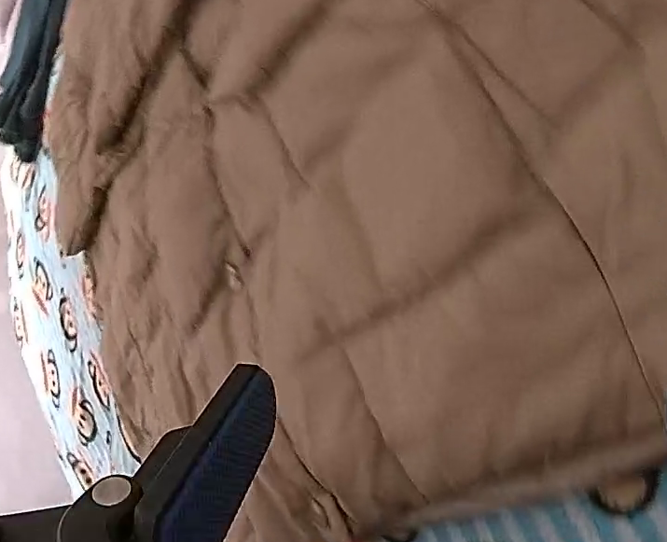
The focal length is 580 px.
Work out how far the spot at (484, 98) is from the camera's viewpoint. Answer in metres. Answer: 0.180 metres
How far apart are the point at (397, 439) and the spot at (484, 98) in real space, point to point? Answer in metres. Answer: 0.130 metres
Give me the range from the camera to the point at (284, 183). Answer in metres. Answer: 0.266 metres
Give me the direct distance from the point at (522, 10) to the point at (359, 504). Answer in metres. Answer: 0.208 metres
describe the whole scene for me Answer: A large brown quilted or padded piece of fabric fills most of the view, spread over light blue cloth printed with cartoon faces. A black gripper finger with a dark blue ribbed pad reaches in from the bottom left, and some dark fabric sits at the top left corner.
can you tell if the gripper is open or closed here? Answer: Can't tell, only one finger is visible
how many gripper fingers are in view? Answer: One
